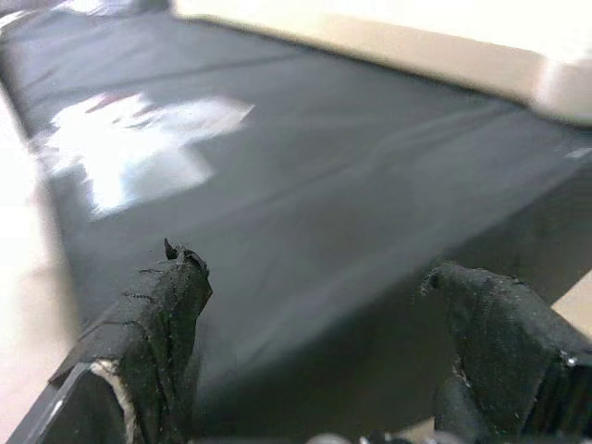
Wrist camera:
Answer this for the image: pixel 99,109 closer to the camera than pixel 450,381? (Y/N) N.
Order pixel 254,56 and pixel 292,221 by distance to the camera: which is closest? Pixel 292,221.
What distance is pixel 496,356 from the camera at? 75 millimeters.
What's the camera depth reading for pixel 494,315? 76 millimeters.
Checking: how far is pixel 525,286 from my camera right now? 79 millimeters.
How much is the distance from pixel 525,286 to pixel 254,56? 325 millimeters.
